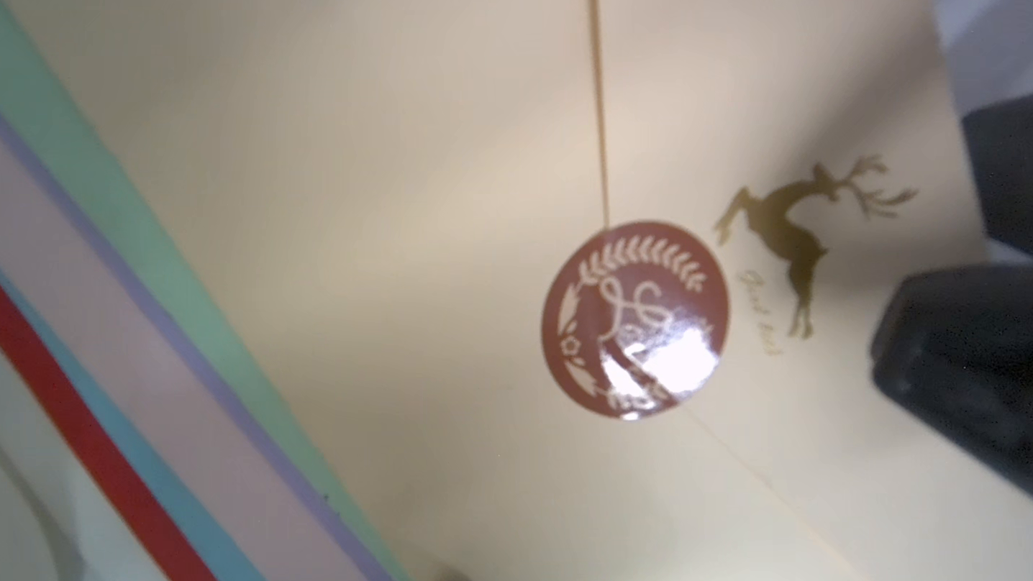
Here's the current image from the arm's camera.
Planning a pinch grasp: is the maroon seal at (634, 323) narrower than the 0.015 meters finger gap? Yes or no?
No
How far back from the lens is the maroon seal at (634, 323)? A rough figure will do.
Around 0.08 meters
